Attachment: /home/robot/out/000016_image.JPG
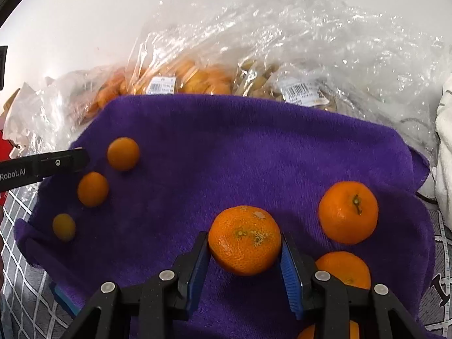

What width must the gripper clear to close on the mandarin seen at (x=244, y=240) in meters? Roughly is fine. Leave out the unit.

0.04

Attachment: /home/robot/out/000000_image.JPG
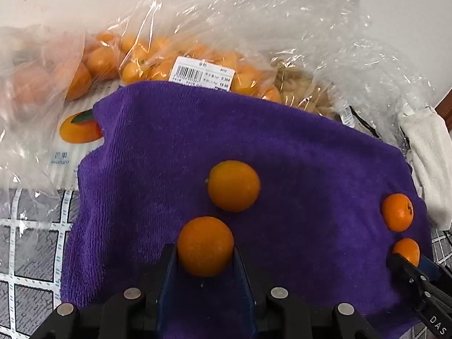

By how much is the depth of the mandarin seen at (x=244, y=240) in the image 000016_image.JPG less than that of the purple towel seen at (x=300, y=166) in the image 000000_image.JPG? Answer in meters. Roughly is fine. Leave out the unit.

0.09

